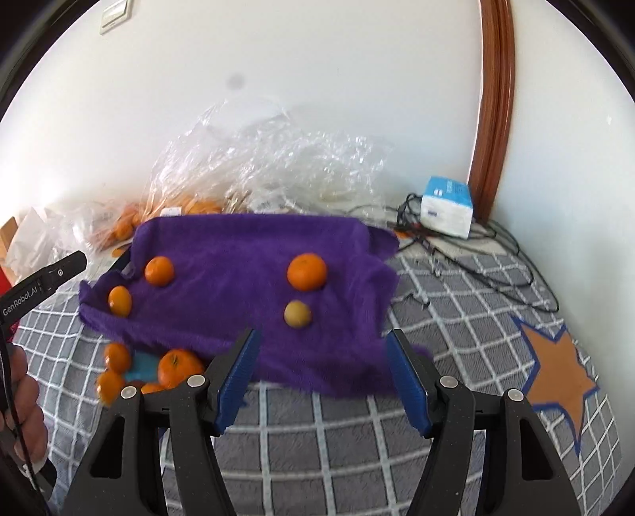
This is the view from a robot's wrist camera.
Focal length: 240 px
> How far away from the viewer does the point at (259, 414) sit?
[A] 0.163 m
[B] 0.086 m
A
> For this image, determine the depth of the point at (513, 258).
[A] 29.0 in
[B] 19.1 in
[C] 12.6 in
C
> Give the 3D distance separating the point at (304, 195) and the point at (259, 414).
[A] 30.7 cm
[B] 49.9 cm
A
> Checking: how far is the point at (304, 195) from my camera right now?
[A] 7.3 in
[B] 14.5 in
B
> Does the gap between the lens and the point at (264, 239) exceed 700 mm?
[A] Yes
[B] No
B
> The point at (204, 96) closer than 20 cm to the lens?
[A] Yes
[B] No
B
